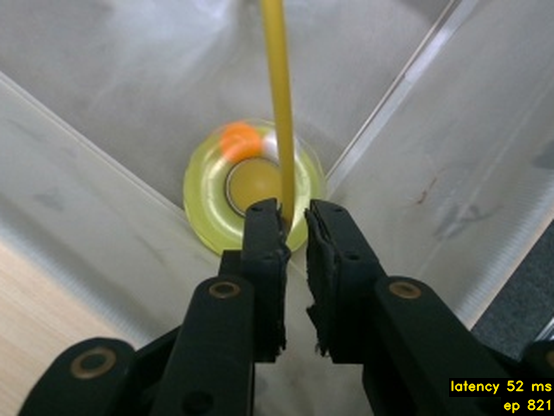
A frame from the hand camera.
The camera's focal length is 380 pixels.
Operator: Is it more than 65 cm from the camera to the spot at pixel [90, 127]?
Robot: nope
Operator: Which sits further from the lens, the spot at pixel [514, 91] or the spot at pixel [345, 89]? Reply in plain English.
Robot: Farther: the spot at pixel [345, 89]
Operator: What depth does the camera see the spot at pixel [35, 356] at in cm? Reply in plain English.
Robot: Roughly 27.5 cm.
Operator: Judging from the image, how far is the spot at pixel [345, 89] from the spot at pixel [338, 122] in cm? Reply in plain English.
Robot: Roughly 2.4 cm in a straight line.
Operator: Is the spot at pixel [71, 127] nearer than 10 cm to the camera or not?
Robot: nope
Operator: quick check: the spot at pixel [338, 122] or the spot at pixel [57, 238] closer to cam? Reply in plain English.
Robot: The spot at pixel [57, 238] is closer.
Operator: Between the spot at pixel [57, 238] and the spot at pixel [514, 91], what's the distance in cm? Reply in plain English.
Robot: The distance is about 15.4 cm.
